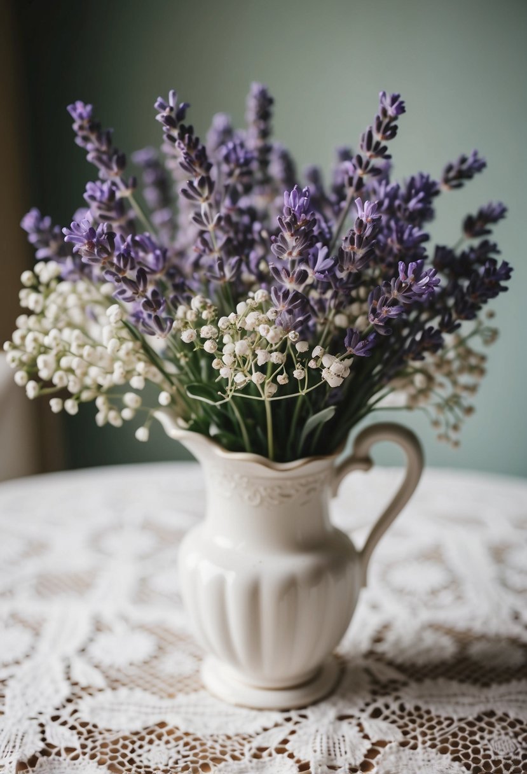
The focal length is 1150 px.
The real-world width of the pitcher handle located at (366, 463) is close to 0.053 m.
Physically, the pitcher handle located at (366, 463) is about 0.104 m in length.
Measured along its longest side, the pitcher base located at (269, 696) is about 0.078 m.
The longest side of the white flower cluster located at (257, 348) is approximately 0.093 m.
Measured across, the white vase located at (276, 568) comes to 0.149 m.
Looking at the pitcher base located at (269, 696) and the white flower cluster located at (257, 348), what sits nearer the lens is the white flower cluster.
